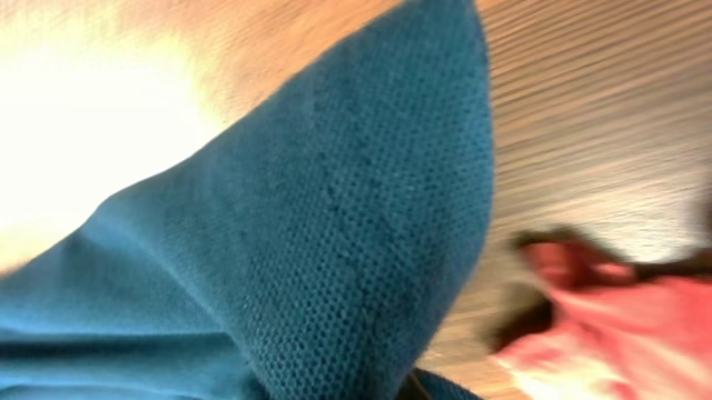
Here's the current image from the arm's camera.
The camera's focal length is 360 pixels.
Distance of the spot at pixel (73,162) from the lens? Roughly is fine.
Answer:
0.19 m
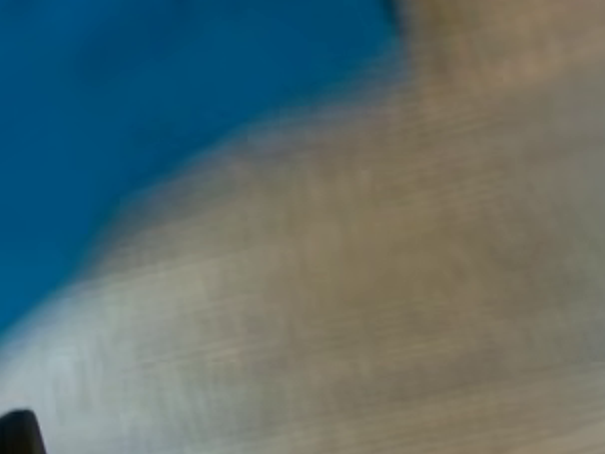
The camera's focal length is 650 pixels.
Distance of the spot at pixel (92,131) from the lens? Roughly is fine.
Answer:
0.22 m
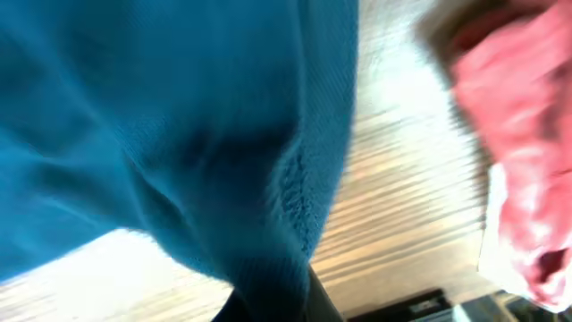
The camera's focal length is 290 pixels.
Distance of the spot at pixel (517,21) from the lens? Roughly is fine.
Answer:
0.10 m
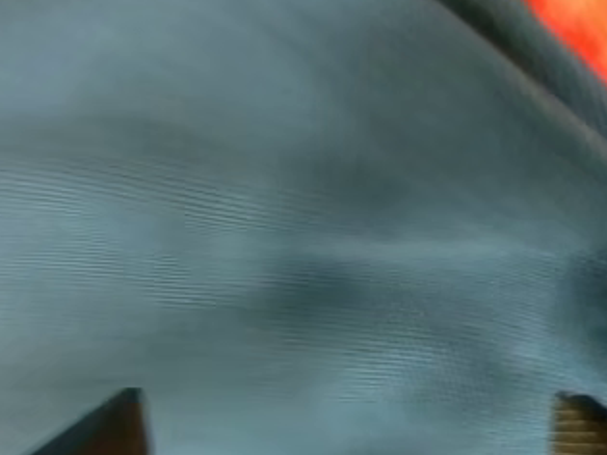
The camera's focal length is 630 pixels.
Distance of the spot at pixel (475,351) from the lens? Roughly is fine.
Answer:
0.12 m
